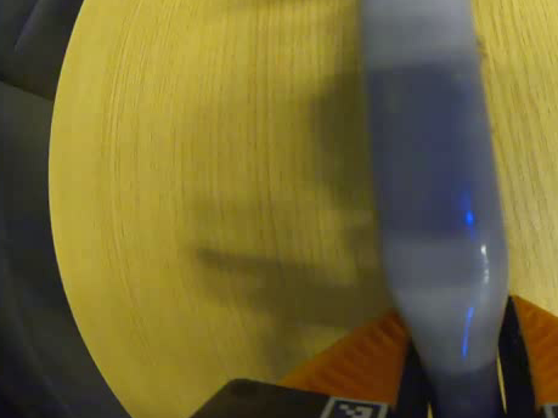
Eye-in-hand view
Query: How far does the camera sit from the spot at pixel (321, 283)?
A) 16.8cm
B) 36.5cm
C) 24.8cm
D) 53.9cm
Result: A) 16.8cm
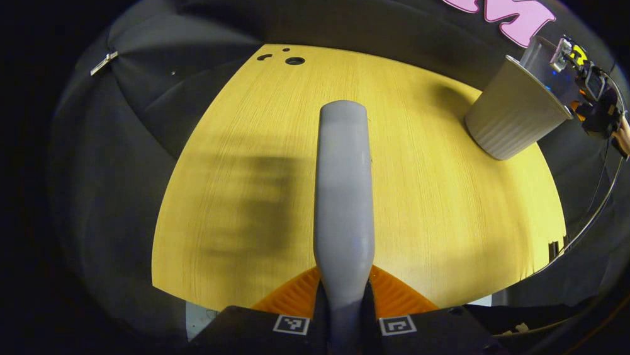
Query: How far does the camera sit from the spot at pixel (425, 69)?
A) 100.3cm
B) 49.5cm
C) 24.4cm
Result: B) 49.5cm
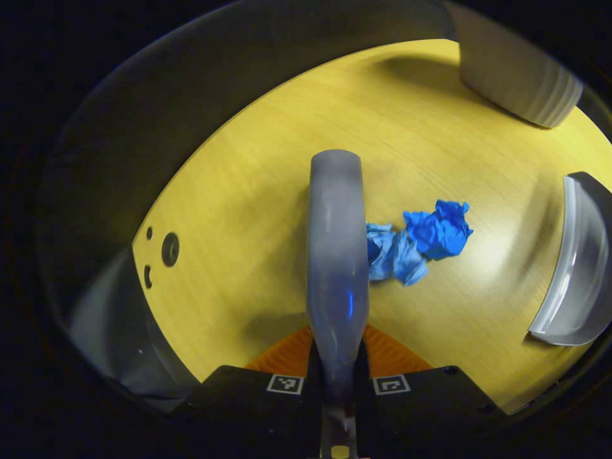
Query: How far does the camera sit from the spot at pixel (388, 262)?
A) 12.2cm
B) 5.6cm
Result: A) 12.2cm
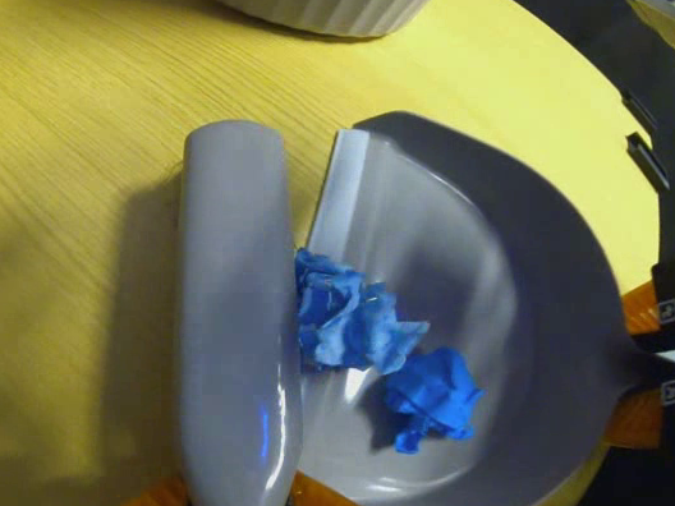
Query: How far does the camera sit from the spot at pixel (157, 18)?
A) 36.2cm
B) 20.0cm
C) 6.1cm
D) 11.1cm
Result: B) 20.0cm
